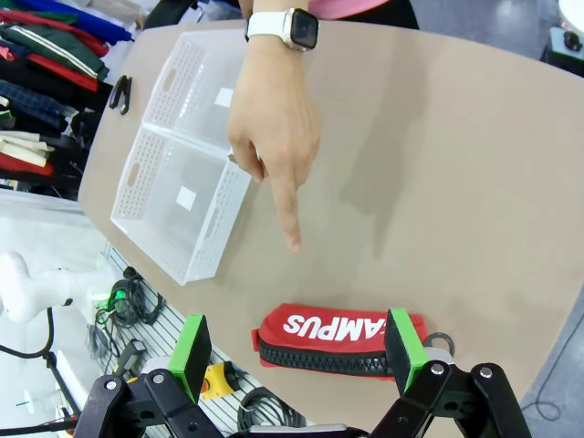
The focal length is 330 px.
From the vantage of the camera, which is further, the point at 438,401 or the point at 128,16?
the point at 128,16

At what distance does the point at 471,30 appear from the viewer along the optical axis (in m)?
1.172

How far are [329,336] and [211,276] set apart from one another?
255mm

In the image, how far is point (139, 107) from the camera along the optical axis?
2.519 ft

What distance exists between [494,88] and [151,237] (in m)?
0.636

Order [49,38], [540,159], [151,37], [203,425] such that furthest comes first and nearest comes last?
[49,38] → [151,37] → [540,159] → [203,425]

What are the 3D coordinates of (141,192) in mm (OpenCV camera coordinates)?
(-326, -72, 668)

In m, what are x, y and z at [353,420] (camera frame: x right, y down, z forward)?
(0.086, 0.273, 0.404)

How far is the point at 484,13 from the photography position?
1.129 m

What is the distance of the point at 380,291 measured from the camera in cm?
41.0

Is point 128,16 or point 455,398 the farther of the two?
point 128,16

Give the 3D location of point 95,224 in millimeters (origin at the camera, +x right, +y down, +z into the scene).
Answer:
(-563, -4, 834)

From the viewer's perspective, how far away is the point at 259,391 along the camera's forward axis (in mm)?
627

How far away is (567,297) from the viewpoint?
0.930 ft

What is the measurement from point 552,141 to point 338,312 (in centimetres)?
35.4

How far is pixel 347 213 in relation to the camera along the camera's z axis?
0.445m

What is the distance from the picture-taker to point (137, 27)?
2.653m

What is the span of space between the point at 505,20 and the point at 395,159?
1370mm

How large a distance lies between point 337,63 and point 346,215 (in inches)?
9.54

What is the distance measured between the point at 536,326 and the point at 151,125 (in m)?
0.704

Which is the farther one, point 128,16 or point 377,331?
point 128,16

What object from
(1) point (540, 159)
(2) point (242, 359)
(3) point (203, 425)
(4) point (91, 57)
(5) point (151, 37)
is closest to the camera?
(3) point (203, 425)

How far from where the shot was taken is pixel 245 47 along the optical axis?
1.785 feet
